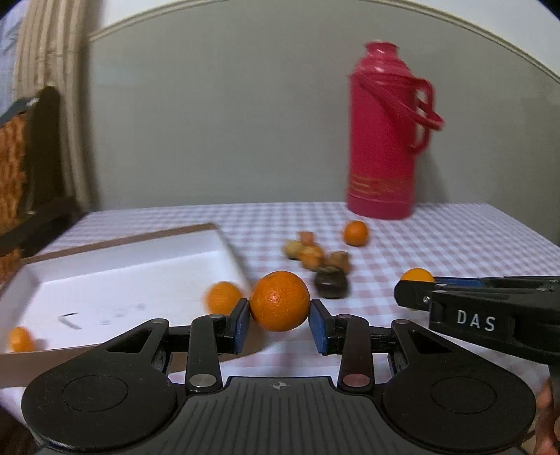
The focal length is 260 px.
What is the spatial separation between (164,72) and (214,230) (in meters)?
0.473

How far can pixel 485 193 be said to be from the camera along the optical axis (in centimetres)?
59.2

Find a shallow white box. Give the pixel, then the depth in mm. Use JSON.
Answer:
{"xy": [116, 277], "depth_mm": 309}

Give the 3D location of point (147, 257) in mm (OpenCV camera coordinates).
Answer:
(-187, 24, 342)

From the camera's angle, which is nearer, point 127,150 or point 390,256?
point 390,256

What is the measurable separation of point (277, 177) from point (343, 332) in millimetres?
544

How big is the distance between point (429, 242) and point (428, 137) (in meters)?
0.197

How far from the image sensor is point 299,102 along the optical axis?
54.0cm

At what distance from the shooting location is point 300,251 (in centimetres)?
34.2

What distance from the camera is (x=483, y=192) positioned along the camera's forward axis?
1.944 ft

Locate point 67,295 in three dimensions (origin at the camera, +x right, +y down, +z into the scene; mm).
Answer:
(-285, 74, 262)

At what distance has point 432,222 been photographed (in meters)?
0.476

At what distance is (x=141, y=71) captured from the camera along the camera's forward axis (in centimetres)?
50.4

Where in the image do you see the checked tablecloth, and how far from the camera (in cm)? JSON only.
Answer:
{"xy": [455, 238], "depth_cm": 40.0}

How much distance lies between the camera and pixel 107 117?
55.0 cm

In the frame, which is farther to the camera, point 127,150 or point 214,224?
point 127,150

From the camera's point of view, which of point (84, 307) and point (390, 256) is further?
point (390, 256)

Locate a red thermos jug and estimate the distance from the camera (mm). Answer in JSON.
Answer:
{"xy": [383, 133], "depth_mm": 427}

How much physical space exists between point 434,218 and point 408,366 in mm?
529

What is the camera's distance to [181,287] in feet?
0.965

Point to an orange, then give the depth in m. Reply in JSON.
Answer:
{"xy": [280, 301], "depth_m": 0.139}
